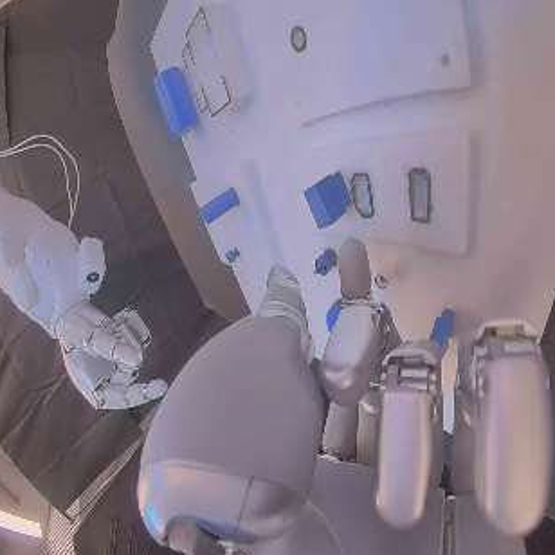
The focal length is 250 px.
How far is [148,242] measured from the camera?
3.414 ft

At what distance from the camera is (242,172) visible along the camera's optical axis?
22.1 cm

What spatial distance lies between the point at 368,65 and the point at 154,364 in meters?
1.342

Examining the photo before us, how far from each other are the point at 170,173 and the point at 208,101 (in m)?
0.271

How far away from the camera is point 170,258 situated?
1148mm

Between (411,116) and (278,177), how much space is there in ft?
0.391

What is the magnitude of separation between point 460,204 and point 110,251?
44.76 inches

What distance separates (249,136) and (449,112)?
6.30 inches

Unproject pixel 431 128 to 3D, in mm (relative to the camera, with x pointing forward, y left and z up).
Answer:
(96, -71, 61)

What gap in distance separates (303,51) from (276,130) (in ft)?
0.193

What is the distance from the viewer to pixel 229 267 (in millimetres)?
413

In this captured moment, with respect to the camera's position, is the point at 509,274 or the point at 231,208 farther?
the point at 231,208

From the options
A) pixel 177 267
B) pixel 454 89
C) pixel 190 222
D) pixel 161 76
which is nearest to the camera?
pixel 454 89

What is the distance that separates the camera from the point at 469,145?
81 millimetres

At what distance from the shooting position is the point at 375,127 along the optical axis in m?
0.118

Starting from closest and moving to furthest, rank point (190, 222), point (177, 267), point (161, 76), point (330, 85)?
point (330, 85) → point (161, 76) → point (190, 222) → point (177, 267)

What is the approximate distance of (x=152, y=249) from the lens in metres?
1.062

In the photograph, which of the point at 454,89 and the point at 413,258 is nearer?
the point at 454,89

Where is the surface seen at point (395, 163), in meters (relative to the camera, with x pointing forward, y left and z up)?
(0.113, -0.059, 0.050)

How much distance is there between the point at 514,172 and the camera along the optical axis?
0.072 metres

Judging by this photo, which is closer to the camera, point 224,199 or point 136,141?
point 224,199

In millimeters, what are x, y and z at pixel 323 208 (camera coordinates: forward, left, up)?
(135, -25, 32)

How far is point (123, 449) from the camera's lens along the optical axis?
38.83 inches
